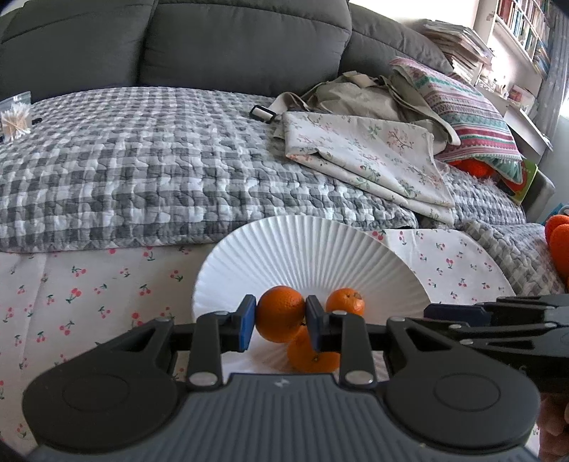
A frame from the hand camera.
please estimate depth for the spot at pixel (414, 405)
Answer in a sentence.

The depth is 46 mm.

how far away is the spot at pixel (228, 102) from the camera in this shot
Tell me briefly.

537 mm.

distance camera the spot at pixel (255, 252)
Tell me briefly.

Roughly 243 mm.

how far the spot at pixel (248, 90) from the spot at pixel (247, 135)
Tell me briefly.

About 357 mm.

